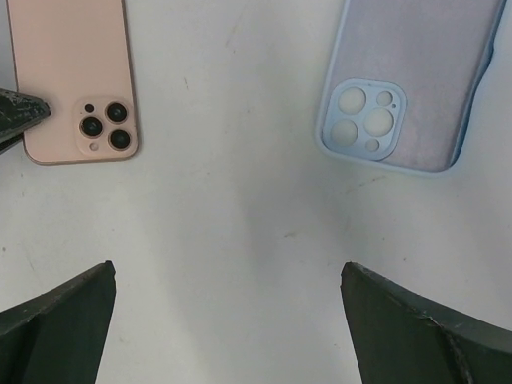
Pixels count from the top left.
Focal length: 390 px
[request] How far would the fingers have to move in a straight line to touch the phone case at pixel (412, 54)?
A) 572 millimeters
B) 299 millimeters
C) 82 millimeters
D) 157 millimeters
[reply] D)
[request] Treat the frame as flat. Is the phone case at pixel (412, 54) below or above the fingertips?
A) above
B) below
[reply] A)
